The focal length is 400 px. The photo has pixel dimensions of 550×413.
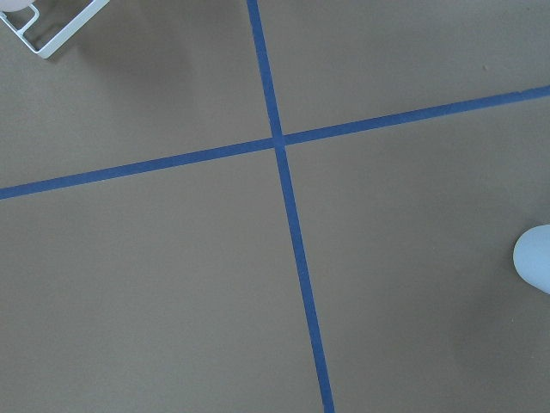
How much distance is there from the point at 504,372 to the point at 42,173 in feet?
1.56

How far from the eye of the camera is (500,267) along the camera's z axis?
0.38 metres

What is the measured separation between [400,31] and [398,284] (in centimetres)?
23.9

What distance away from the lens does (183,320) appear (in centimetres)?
37.8

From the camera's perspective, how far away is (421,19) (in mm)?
378

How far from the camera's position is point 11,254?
1.243ft

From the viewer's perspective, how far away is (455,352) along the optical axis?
1.237ft

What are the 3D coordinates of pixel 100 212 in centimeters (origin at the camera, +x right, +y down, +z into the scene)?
(-16.5, 0.4, 37.9)

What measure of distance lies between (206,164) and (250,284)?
120 millimetres

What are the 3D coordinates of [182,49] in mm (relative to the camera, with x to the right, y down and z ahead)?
(-88, -151, 379)

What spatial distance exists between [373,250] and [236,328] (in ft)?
0.49

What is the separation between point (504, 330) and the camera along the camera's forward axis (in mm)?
377

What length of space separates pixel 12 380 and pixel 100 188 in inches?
7.95

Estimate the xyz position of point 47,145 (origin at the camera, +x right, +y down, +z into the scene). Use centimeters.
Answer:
(-21.6, -6.0, 37.9)

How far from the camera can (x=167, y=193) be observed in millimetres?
378

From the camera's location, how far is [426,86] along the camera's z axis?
0.38m

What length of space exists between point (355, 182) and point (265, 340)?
0.17m

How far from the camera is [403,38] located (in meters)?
0.38
